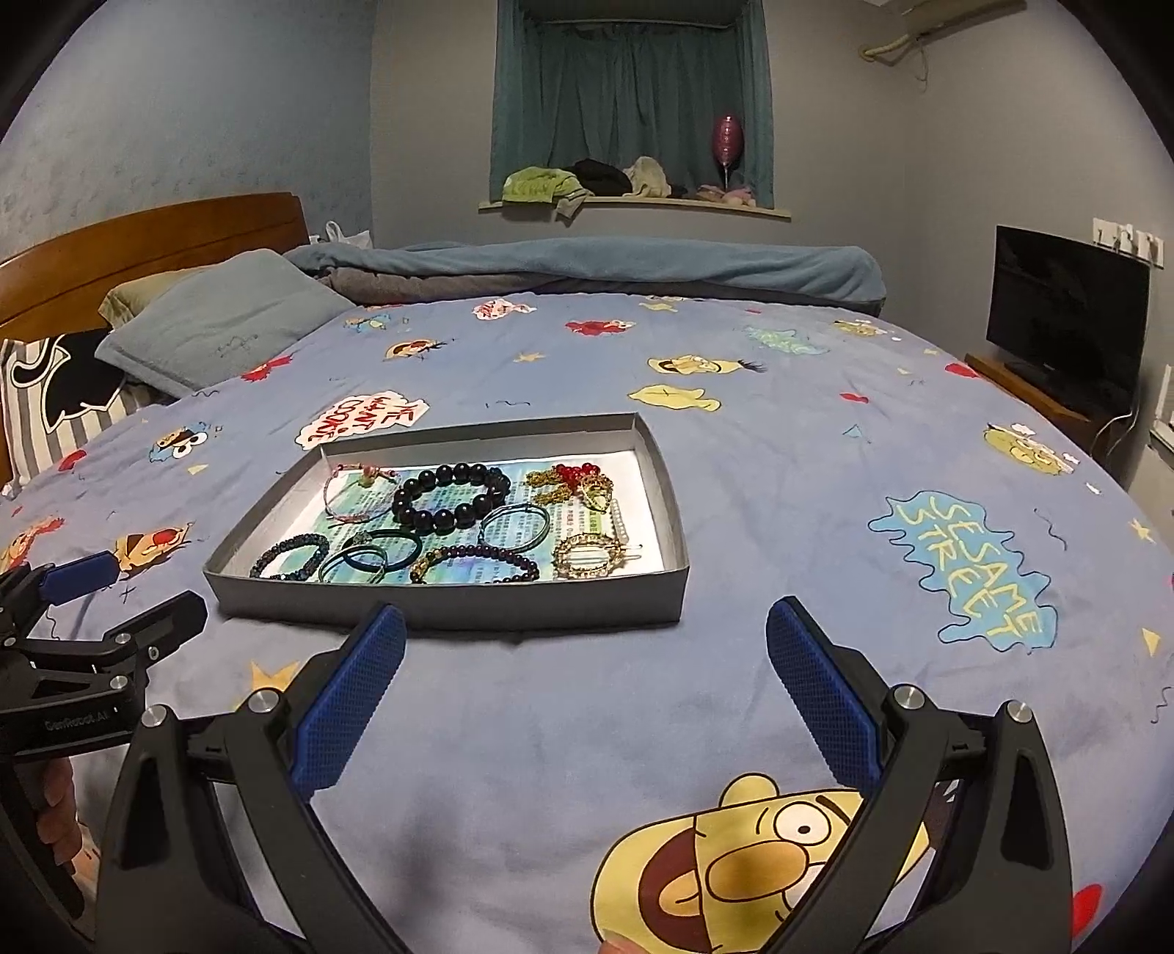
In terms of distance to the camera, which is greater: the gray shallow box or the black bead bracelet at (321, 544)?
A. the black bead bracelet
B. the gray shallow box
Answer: A
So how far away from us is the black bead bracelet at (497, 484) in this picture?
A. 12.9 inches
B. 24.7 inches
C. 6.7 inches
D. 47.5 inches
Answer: A
